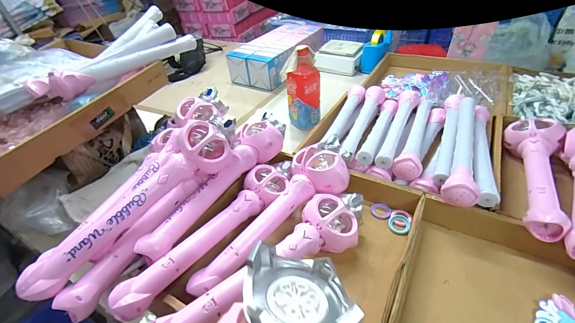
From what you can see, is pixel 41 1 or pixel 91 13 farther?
pixel 91 13

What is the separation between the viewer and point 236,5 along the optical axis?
2.148m

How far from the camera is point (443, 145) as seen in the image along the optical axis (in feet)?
1.926

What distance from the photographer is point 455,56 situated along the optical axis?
95.4 centimetres

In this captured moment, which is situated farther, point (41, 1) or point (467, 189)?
point (41, 1)

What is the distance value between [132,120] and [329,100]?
1.983 feet

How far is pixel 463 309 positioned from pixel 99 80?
2.462 feet

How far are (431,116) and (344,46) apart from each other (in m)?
0.534

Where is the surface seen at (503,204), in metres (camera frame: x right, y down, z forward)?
(0.445, 0.088, 0.574)

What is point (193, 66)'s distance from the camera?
3.949ft

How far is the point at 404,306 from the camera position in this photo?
0.412 metres

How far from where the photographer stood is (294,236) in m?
0.434

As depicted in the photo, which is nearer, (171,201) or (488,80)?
(171,201)

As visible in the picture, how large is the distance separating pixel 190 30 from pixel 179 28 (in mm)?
161

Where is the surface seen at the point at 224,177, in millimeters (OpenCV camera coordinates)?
(-117, 31, 519)

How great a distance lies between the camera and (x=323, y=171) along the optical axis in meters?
0.501

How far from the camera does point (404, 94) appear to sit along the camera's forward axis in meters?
0.731

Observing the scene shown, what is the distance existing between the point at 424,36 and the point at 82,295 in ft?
7.766

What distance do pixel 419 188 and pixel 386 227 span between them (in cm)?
10.0

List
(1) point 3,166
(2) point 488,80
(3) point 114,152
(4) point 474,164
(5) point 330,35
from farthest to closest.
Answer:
(5) point 330,35, (2) point 488,80, (3) point 114,152, (4) point 474,164, (1) point 3,166

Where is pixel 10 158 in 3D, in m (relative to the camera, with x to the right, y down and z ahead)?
(-0.430, -0.004, 0.431)

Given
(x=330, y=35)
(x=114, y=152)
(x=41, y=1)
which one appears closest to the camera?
(x=114, y=152)

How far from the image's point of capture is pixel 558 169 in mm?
593
